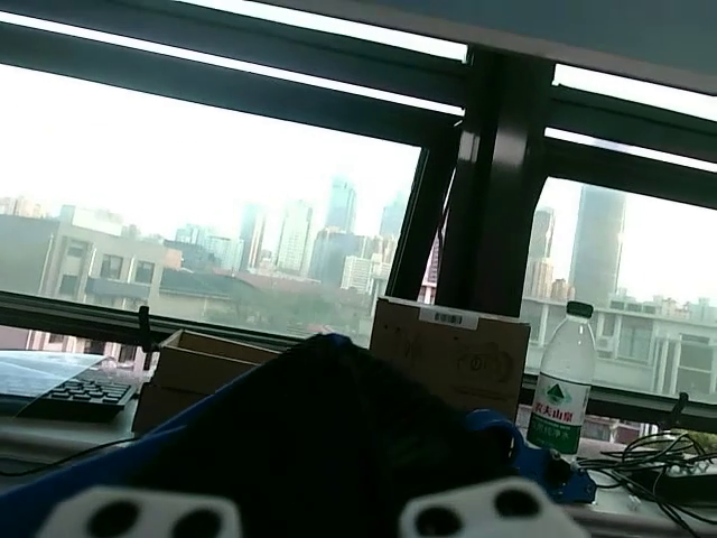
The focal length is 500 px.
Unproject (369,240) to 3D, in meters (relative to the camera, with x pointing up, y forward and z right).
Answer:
(0.052, 0.906, -0.004)

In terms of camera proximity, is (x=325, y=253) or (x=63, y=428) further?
(x=325, y=253)

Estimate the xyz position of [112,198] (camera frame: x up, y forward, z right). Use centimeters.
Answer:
(12.0, 86.5, -44.1)

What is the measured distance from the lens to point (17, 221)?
2.787ft

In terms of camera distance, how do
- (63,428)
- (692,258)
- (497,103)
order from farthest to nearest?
1. (692,258)
2. (497,103)
3. (63,428)

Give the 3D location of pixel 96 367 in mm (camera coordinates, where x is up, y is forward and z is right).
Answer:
(-128, 663, -359)

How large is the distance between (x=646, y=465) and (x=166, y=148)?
86.0 centimetres

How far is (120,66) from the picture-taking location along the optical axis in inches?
30.88

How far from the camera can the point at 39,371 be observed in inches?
23.58

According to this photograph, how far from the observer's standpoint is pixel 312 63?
0.775m

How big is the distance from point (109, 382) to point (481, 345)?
439 mm

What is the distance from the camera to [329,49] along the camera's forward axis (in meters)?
0.776

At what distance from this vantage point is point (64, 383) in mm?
567

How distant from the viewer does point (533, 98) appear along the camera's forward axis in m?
0.697

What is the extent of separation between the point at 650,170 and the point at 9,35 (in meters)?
1.041

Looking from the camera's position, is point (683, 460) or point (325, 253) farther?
point (325, 253)

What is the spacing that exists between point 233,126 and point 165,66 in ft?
0.451

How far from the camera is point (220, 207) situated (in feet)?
2.897

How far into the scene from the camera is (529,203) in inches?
27.93

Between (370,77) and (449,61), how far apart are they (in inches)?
4.94

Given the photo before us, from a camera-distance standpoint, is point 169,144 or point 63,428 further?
point 169,144

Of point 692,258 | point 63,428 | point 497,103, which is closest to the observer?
point 63,428

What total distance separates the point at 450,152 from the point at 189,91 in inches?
16.68
